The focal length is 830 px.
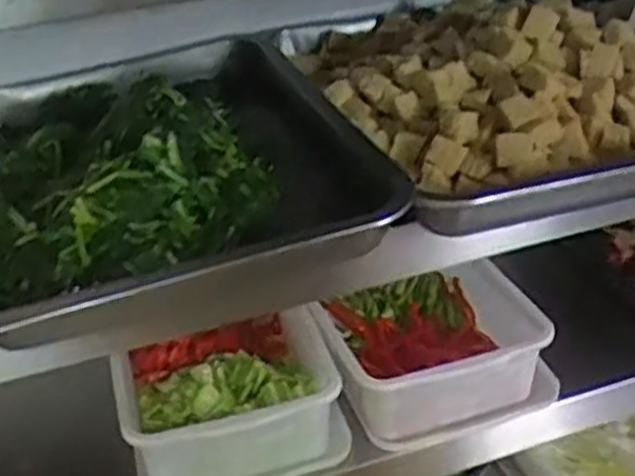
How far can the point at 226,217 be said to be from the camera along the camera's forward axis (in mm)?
545

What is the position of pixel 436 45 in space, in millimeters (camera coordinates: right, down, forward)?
(91, -147, 639)

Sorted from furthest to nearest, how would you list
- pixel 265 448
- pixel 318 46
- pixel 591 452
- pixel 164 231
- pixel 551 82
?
pixel 591 452, pixel 318 46, pixel 265 448, pixel 551 82, pixel 164 231

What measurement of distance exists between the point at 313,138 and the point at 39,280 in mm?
234

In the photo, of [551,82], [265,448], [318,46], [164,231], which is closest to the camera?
[164,231]

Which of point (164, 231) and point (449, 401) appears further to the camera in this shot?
point (449, 401)

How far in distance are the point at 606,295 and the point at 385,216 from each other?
1.229 ft

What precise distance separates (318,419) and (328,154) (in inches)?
8.29

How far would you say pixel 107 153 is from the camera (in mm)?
568

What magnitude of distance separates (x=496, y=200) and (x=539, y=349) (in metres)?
0.23

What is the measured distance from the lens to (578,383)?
0.77m

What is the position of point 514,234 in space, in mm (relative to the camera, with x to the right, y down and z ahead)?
(145, -3, 619)

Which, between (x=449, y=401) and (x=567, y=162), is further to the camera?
(x=449, y=401)

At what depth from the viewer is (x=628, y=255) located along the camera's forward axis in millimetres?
858

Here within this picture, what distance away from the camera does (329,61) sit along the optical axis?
28.99 inches

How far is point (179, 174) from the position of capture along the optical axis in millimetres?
549

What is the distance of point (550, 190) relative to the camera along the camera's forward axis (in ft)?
1.83

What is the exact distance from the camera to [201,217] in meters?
0.55

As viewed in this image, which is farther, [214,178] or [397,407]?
[397,407]

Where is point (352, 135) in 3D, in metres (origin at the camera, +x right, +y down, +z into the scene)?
(0.024, -0.071, 0.575)

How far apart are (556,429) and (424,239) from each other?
283 millimetres

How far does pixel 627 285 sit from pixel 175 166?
486mm

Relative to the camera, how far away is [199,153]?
0.59 metres
